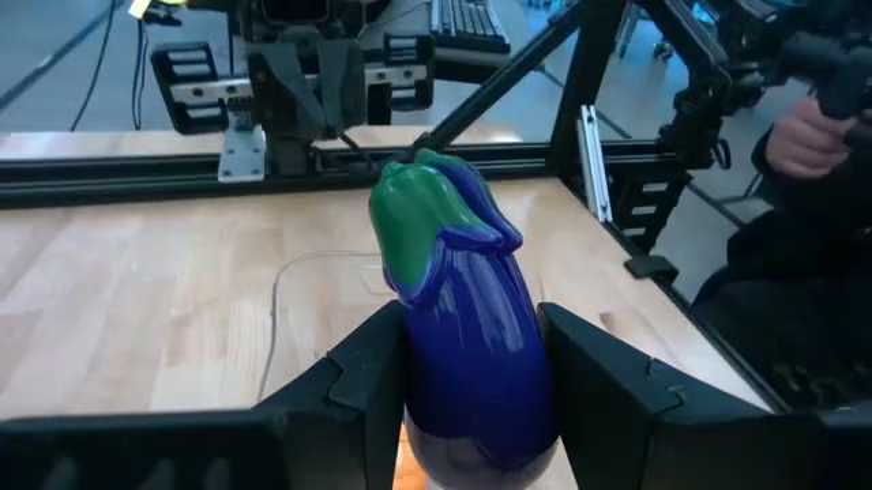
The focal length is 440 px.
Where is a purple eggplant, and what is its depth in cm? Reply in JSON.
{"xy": [463, 339], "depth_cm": 8.5}
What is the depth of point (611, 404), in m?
0.071
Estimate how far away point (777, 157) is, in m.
0.577
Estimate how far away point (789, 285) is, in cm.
76.1
